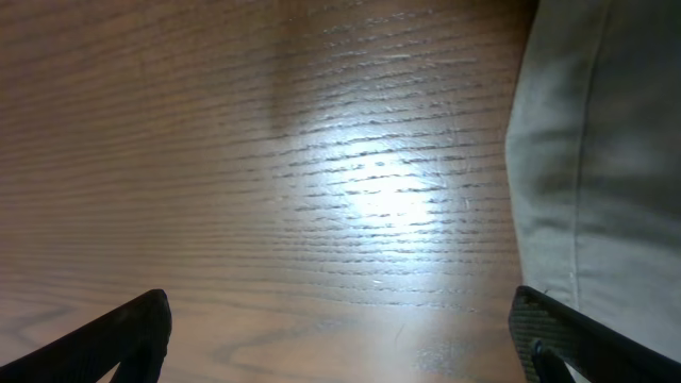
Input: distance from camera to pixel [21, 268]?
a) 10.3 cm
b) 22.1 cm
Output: b) 22.1 cm
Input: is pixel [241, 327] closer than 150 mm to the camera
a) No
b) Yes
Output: a) No
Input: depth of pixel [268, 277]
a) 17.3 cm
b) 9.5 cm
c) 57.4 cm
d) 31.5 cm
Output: a) 17.3 cm
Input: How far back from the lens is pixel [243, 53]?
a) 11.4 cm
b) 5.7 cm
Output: a) 11.4 cm
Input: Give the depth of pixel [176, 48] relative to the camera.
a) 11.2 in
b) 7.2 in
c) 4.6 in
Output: c) 4.6 in
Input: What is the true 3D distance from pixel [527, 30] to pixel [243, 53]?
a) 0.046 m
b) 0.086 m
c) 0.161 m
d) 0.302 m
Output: b) 0.086 m
